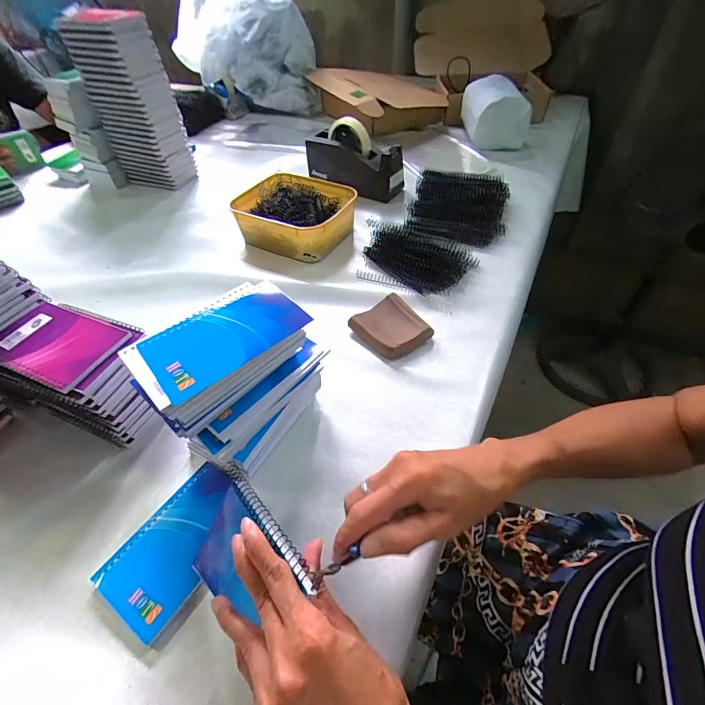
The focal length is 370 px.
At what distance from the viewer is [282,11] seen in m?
0.95

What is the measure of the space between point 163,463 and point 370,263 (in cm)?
41.9

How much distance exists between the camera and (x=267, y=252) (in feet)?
2.12

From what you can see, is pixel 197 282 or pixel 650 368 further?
pixel 650 368

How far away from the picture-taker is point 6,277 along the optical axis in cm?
37.8

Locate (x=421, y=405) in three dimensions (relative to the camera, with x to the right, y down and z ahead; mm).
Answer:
(81, 61, 431)

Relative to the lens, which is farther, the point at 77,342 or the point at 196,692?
the point at 77,342

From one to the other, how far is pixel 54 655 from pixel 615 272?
175.0 centimetres

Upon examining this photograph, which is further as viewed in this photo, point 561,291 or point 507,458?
point 561,291

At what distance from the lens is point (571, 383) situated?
156.8 centimetres

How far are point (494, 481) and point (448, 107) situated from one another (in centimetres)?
104.8

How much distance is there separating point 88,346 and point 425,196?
1.967ft

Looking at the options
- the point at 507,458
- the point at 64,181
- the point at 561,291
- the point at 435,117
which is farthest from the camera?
the point at 561,291

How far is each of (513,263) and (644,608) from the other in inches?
18.79

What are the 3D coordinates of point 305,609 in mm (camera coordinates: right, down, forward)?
(-27, 150, 214)

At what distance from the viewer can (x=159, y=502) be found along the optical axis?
1.239ft

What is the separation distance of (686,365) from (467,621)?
169.3cm

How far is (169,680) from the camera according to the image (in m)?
0.28

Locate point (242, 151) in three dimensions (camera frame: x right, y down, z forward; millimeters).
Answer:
(-300, -548, 1004)

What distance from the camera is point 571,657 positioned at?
29.1cm

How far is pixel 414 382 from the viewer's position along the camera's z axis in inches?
17.84

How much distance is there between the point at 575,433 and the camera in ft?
1.02

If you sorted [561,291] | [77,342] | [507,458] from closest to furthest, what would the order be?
[507,458], [77,342], [561,291]
